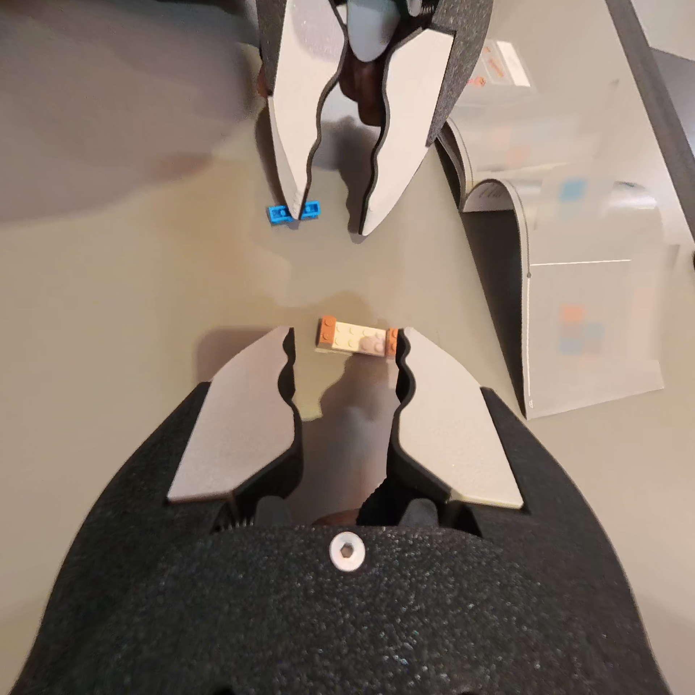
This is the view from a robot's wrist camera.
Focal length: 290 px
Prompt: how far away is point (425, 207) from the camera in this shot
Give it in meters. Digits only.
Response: 0.217

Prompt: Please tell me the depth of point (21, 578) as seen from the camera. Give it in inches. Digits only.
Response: 4.7

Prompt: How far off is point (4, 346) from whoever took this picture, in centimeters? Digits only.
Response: 14.0

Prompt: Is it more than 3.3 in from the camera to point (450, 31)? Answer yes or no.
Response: Yes.

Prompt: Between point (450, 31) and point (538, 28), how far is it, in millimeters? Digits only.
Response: 315

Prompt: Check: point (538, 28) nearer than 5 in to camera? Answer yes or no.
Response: No.

